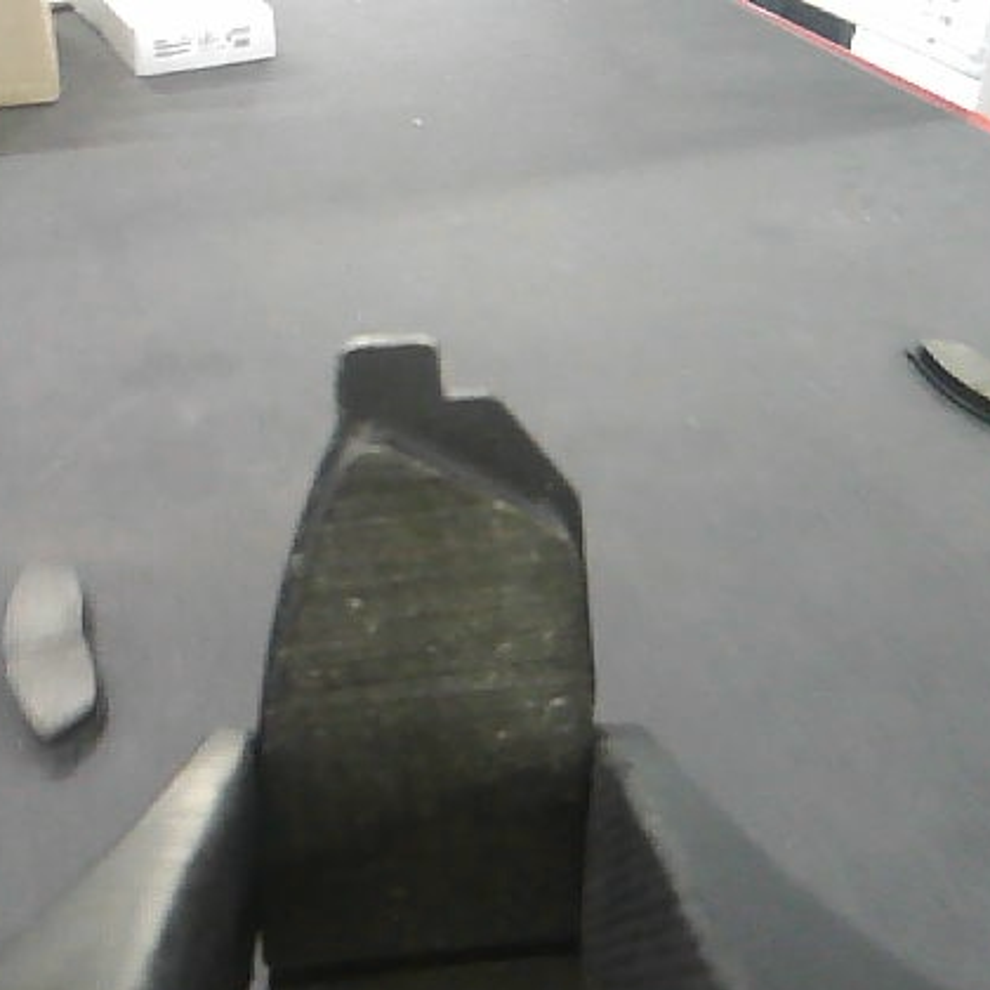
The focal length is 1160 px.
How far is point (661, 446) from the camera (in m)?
0.631
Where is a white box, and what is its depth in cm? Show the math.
Position in the image: (163, 36)
Endpoints: (107, 37), (274, 37)
Apparent span = 274 - 107 = 167 px
Physical span ≈ 16.5 cm
Depth = focal length * physical span / apparent span = 1160 * 16.5 / 167 = 114.6 cm
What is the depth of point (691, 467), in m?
0.615
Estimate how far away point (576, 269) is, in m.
0.800
